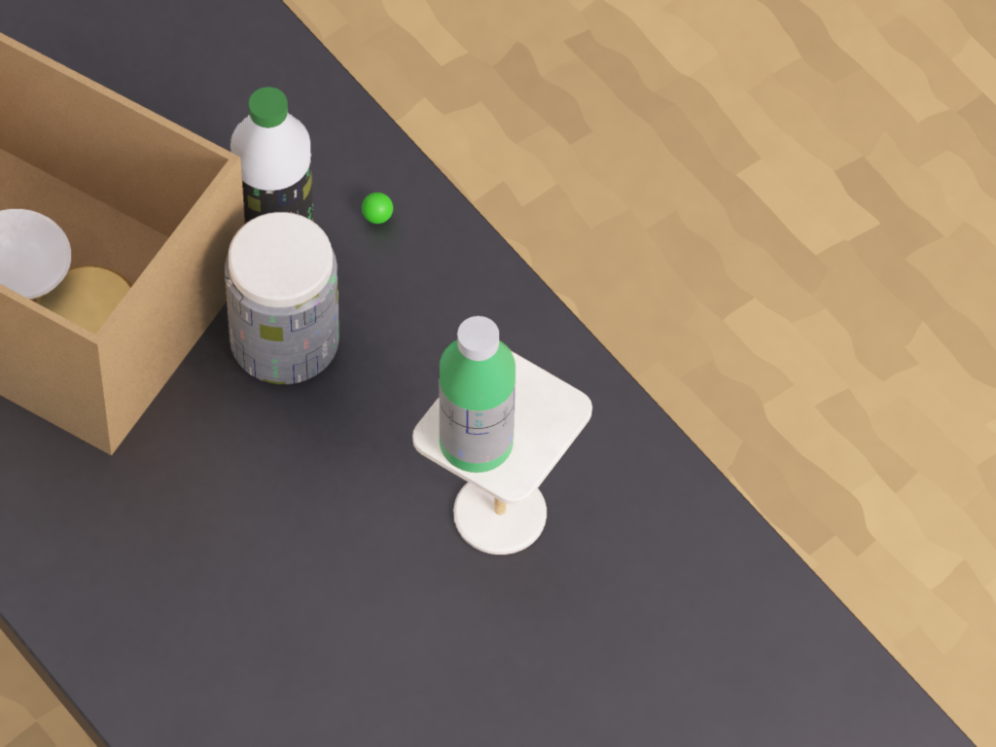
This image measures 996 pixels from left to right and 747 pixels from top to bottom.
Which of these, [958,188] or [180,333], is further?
[958,188]

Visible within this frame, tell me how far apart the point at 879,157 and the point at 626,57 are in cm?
28.2

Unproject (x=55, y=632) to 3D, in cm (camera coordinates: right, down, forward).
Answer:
(-34.2, 20.1, 344.1)

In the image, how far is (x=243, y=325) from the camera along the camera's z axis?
11.466ft

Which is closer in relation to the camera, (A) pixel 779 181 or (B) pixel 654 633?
(B) pixel 654 633

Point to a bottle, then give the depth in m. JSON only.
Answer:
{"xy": [477, 398], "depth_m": 3.255}

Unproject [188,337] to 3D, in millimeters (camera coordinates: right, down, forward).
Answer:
(-248, -28, 3554)

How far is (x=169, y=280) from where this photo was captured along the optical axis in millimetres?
3453

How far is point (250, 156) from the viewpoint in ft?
11.47

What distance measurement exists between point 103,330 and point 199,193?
0.20 meters

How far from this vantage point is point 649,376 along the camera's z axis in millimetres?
4380

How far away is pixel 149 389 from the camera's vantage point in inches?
138.94

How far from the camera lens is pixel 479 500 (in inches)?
137.66

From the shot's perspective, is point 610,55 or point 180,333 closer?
point 180,333

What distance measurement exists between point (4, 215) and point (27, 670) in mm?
760

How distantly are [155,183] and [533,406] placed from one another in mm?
395

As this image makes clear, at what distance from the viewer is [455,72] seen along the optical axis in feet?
14.97

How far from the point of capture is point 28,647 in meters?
3.44
